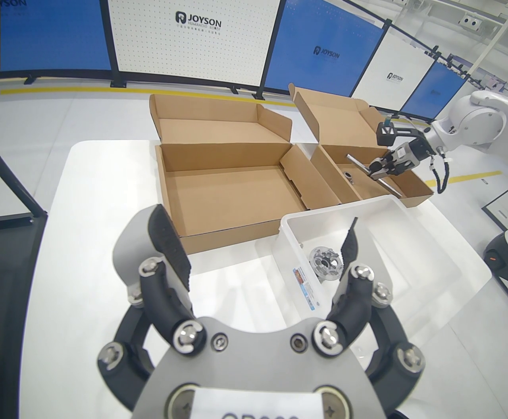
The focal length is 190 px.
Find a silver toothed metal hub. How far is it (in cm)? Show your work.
Pixel: (327, 264)
Endpoints: (324, 246), (328, 280)
Size in pixels = √((328 − 324)² + (280 − 246)²) = 34 px
True size ≈ 5.8 cm
Distance from the camera = focal length × true size / size in pixels = 190 × 5.8 / 34 = 32.4 cm
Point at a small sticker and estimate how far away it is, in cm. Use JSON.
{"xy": [300, 277], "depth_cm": 27.5}
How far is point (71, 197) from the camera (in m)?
0.344
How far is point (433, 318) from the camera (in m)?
0.344
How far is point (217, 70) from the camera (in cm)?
185.1
